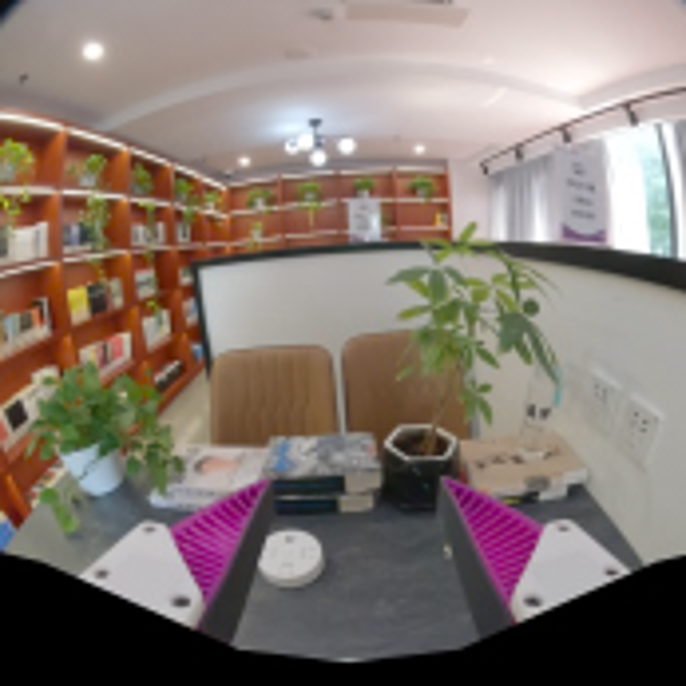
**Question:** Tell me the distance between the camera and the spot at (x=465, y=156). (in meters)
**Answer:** ~4.00 m

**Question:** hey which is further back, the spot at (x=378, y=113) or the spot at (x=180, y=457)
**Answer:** The spot at (x=378, y=113)

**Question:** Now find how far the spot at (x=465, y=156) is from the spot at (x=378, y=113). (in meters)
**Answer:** ~2.18 m

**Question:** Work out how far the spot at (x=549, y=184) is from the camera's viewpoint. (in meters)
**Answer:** ~2.72 m

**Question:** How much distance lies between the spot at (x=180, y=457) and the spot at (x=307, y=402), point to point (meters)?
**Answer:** ~0.50 m

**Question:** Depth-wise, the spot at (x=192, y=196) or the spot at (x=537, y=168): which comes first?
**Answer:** The spot at (x=537, y=168)

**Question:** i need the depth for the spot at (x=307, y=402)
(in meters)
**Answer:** ~1.08 m

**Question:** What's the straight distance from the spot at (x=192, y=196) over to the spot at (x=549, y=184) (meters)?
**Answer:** ~3.83 m

